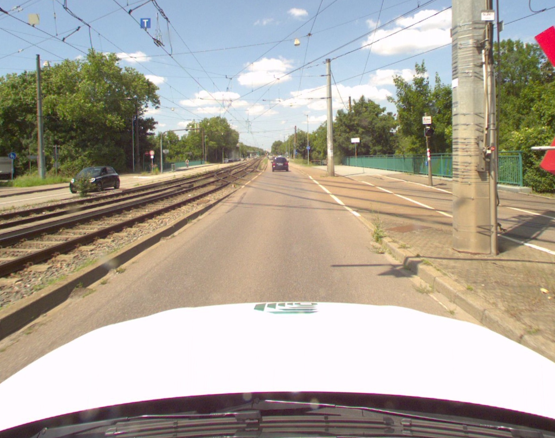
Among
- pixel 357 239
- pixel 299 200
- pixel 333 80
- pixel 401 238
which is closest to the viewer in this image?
pixel 401 238

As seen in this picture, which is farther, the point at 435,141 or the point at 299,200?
the point at 435,141

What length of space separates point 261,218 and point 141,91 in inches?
2092

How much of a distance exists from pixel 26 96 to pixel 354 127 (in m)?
48.4

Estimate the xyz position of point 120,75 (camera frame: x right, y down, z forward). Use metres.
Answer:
(-25.73, -23.09, 61.09)

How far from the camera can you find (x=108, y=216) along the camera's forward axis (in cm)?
1165

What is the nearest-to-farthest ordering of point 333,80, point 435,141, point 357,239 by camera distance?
point 357,239 → point 435,141 → point 333,80

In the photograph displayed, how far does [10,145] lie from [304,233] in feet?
238

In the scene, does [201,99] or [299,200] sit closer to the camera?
[299,200]

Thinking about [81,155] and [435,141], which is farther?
[81,155]

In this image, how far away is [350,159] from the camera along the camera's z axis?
53.1 m

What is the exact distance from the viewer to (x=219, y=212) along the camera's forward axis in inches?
441

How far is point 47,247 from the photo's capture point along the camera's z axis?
290 inches

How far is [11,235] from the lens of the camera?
8620 mm

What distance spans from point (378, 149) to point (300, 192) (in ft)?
124

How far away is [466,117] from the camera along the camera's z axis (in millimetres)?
5605

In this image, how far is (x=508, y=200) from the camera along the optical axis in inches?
483

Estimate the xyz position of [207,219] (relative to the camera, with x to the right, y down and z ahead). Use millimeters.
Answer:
(-1762, -25, 9969)

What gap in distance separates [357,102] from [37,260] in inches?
2030

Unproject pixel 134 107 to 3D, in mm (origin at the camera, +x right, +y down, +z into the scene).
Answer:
(-23426, -18014, 61691)

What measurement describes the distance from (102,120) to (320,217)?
51.9 m

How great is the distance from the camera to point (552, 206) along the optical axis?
431 inches

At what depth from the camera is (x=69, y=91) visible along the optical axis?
53957mm
